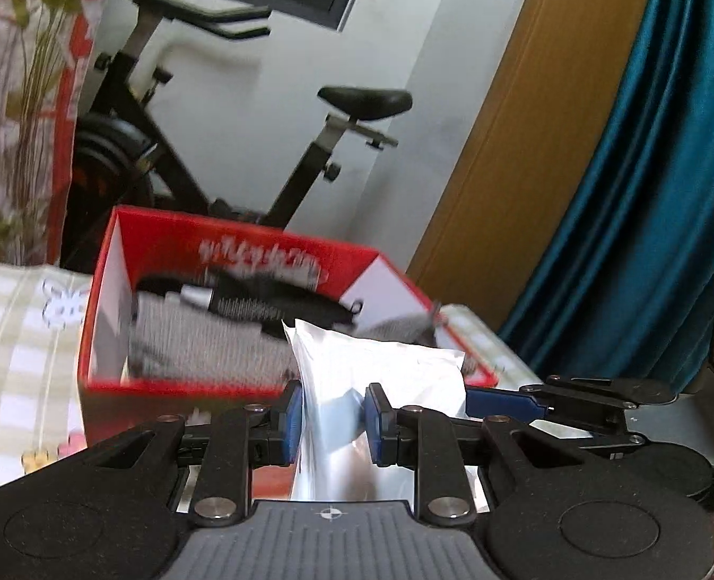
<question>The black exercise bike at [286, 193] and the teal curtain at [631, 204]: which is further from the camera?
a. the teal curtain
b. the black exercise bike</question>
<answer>b.</answer>
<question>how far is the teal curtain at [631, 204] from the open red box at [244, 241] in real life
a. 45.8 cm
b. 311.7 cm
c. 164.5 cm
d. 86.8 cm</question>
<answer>d.</answer>
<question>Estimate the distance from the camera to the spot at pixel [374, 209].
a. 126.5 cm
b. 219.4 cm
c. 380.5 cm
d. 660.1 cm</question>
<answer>a.</answer>
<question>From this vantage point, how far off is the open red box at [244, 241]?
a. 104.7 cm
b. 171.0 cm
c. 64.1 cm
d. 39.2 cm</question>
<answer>d.</answer>
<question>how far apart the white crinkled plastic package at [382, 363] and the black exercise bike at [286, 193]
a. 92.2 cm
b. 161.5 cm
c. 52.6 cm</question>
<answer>a.</answer>
